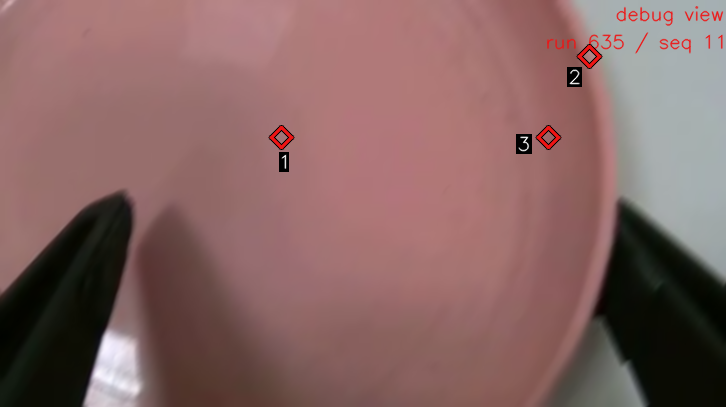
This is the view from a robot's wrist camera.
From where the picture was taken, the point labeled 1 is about 5.2 in away.
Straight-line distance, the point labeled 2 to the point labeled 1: 2.7 in.
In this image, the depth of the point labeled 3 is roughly 4.8 in.
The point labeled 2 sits 4.6 in from the camera.
